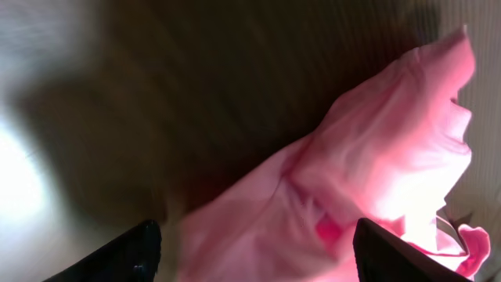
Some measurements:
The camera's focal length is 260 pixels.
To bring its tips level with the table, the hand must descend 2.1 cm.
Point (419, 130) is 2.3 cm above the table.
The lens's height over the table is 8.1 cm.
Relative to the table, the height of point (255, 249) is 1.8 cm.
